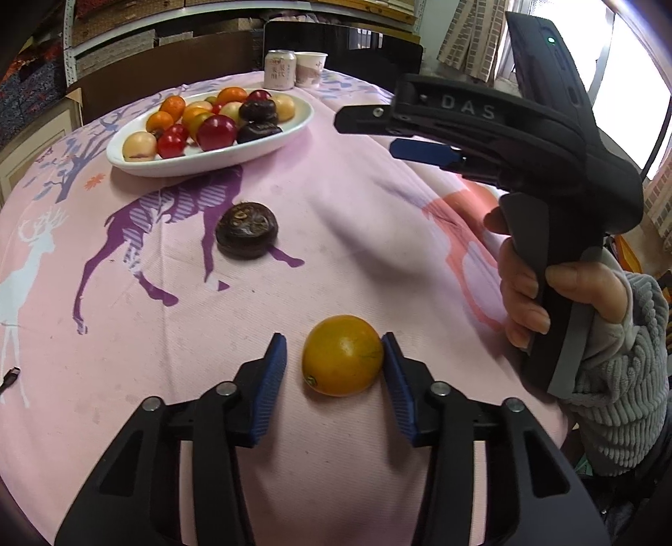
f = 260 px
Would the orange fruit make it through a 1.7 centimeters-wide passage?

no

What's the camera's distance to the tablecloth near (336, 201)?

From the lens, the tablecloth is about 21.1 centimeters away.

